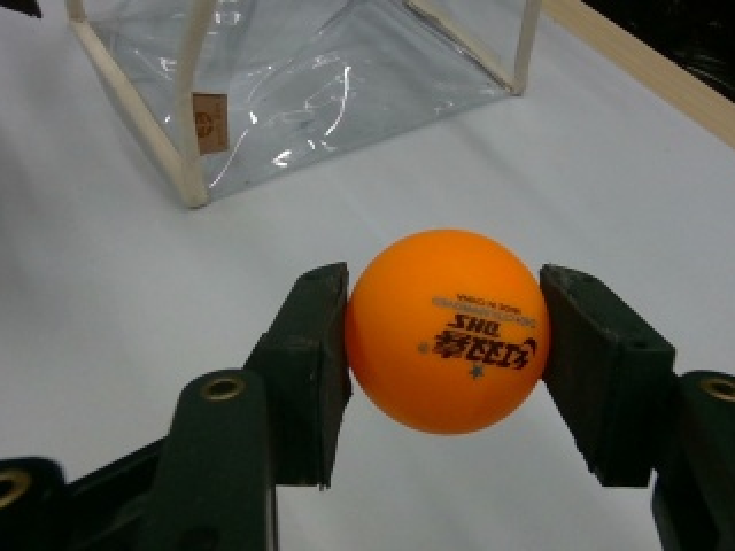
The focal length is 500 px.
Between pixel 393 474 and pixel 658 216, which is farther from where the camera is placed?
pixel 658 216

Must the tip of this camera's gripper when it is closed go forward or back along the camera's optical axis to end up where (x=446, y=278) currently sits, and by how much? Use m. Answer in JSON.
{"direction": "back", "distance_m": 0.041}

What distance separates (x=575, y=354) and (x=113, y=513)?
6.7cm

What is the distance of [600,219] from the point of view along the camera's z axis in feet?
0.962

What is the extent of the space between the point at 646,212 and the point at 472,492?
0.209 m

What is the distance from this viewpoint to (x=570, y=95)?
367 mm

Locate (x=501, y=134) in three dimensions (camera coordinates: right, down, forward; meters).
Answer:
(0.092, -0.096, 0.333)

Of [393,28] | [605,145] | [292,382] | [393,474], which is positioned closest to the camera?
[292,382]

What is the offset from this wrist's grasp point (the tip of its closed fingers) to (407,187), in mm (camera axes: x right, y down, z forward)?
(7, -59, 187)

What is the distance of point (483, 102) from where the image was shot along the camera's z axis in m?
0.352

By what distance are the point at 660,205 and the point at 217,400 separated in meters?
0.321

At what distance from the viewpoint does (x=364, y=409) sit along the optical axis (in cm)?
21.8

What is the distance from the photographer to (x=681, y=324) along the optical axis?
253mm

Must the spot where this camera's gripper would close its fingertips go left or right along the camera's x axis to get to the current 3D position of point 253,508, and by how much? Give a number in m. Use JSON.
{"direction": "left", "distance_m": 0.028}

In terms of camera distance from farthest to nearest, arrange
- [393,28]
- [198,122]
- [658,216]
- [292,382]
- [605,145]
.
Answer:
[393,28] → [605,145] → [658,216] → [198,122] → [292,382]

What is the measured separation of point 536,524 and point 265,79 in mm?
312

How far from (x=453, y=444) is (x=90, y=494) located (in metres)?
0.170

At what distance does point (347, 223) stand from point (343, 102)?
108mm

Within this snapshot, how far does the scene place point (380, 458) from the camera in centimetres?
20.6

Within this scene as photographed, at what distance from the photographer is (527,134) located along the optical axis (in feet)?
1.099

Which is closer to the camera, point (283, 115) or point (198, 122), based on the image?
point (198, 122)

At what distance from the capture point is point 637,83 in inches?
15.05

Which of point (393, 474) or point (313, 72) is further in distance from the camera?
point (313, 72)

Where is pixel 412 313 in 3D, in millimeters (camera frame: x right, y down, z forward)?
(6, 5, 70)

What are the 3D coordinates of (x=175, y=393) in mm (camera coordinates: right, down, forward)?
(-81, 50, 218)

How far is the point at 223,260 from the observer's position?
0.849ft

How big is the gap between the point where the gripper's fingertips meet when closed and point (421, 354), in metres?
0.044
